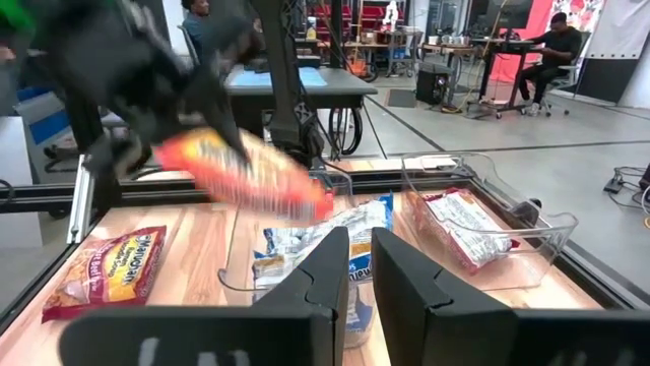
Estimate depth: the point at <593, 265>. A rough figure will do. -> About 47 centimeters.
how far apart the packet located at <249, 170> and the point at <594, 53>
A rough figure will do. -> About 701 centimeters.
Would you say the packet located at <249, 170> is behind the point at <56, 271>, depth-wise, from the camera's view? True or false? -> False.
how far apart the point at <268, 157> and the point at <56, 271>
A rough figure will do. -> About 40 centimeters.
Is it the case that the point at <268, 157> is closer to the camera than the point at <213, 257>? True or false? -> True.
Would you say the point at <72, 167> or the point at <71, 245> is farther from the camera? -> The point at <72, 167>.
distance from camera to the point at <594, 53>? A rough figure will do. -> About 530 centimeters.
